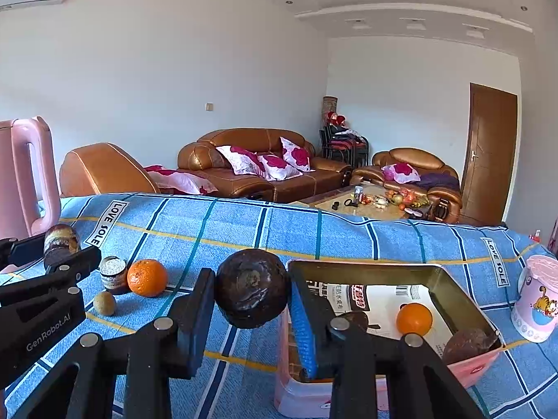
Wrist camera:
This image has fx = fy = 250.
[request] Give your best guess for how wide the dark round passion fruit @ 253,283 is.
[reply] 3.5 cm wide.
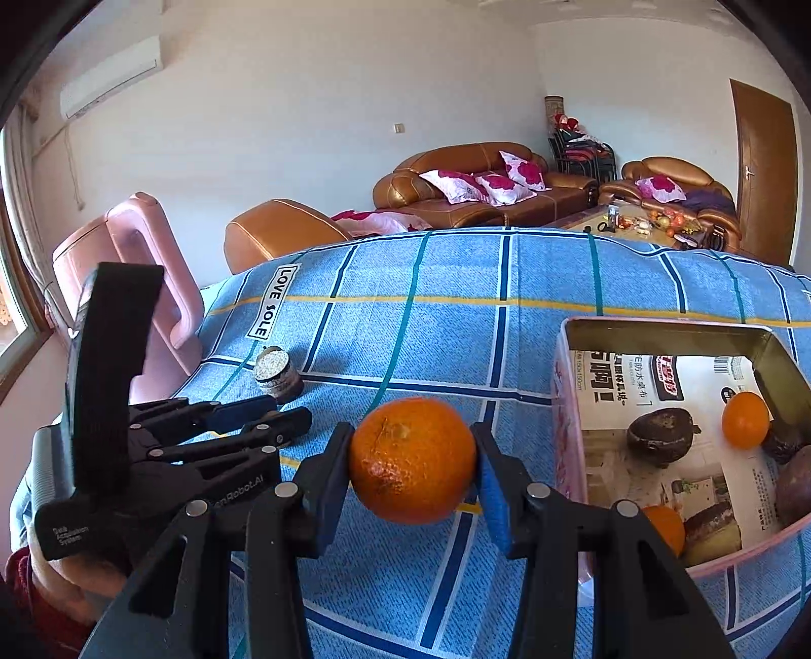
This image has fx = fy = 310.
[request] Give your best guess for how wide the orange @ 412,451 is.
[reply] 4.3 cm wide.
